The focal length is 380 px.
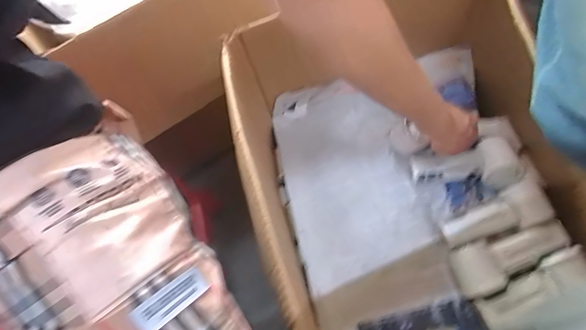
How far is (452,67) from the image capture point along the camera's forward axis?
0.646 m

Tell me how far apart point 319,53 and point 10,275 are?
29.2 cm

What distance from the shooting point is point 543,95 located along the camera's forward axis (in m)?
0.376

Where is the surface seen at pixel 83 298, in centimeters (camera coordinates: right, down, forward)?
(-14.6, 9.3, 26.5)

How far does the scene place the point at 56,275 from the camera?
0.267 meters

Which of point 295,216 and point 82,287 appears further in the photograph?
point 295,216

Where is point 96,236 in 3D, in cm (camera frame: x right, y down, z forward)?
(-14.5, 5.3, 28.1)

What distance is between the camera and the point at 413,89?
1.325ft

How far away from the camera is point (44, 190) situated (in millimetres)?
286

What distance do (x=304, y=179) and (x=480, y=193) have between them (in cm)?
26.7

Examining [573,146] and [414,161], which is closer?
[573,146]

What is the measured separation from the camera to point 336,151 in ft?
2.075

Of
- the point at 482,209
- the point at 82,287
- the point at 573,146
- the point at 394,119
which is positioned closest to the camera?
the point at 82,287

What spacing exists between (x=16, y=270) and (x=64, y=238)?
41mm

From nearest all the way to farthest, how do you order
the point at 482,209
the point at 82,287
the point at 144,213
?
1. the point at 82,287
2. the point at 144,213
3. the point at 482,209

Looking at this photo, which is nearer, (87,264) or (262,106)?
(87,264)

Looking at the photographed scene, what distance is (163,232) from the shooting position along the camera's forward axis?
307 millimetres

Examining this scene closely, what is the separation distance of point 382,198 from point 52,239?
0.444m

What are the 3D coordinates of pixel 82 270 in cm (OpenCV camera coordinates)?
(-15.0, 7.5, 26.9)

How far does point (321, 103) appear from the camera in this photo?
653 mm

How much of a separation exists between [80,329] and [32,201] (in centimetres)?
9.9

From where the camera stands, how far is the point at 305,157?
2.106 ft

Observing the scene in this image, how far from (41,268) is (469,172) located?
535 mm
